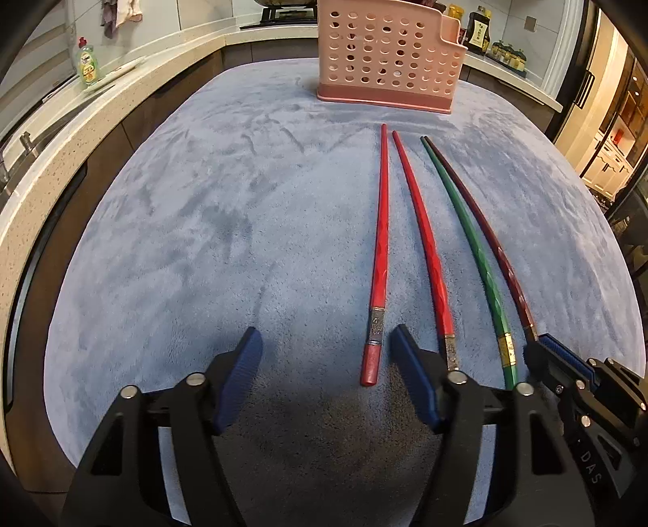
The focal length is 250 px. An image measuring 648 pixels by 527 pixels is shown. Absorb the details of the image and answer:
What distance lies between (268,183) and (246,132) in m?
0.09

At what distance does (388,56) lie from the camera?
0.20 meters

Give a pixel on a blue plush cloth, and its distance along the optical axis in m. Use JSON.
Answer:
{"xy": [194, 211], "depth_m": 0.161}

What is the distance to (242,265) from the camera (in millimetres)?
139

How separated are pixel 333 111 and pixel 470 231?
19.5 centimetres

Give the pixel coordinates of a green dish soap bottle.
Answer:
[87, 65]

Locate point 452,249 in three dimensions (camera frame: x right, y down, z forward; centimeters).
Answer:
(8.4, -0.9, 14.8)

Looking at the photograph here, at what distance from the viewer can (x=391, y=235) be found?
15.3 cm

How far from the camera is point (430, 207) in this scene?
167 millimetres

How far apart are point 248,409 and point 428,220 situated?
15.5 centimetres

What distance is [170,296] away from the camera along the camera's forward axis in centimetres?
12.7

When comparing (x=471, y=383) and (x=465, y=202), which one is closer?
(x=471, y=383)

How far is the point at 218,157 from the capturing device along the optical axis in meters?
0.20

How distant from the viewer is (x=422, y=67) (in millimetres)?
210

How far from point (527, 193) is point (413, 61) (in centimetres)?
19.5

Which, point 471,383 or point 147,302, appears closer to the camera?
point 471,383

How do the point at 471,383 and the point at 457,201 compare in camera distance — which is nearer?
the point at 471,383

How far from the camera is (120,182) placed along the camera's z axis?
0.611ft

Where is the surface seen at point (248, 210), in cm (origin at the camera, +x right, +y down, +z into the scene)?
(-5.2, -3.6, 16.2)
